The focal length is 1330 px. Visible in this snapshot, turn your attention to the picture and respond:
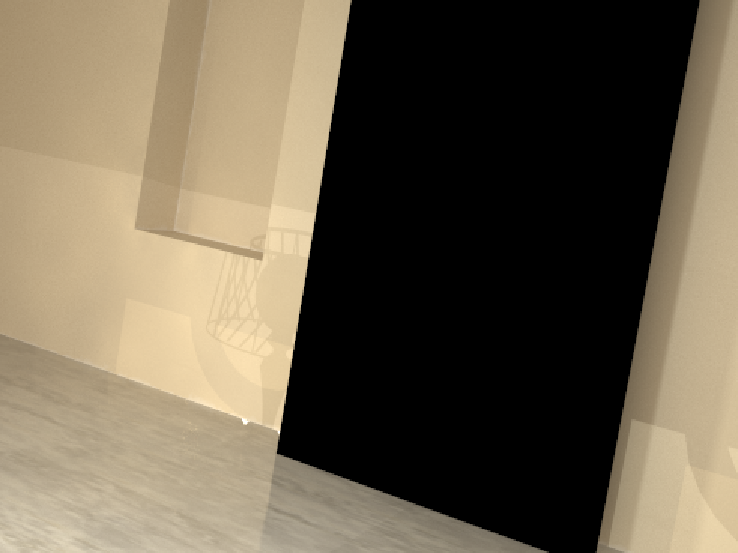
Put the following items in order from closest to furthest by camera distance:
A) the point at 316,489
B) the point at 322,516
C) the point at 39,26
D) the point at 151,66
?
1. the point at 322,516
2. the point at 316,489
3. the point at 151,66
4. the point at 39,26

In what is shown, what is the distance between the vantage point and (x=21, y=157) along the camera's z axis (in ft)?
19.2

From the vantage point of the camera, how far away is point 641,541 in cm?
414

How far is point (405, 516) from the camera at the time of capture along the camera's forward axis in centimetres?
415

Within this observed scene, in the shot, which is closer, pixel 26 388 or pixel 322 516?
pixel 322 516

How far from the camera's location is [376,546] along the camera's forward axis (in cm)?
379

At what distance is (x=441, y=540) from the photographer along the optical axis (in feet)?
13.0

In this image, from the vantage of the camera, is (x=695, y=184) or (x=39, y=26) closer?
(x=695, y=184)

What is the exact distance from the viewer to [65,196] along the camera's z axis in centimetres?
569

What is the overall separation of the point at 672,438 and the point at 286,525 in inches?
47.5

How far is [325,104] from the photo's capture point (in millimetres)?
4874

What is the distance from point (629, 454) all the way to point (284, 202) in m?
1.61

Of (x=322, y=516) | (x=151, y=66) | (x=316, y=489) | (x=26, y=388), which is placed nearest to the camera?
(x=322, y=516)

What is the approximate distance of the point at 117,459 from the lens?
422 centimetres

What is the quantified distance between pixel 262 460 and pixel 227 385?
2.20 feet

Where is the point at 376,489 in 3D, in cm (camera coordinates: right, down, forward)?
(2, 70, 439)

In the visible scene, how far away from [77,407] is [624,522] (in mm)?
1971

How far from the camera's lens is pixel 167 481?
13.3 feet

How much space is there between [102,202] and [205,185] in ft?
1.44

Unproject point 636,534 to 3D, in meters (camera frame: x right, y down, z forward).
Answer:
(0.82, 0.79, 4.15)

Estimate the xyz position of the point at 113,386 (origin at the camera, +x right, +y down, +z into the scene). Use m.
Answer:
(-1.01, 0.44, 5.24)

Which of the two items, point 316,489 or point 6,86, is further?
point 6,86

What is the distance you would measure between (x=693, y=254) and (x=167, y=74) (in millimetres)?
2385
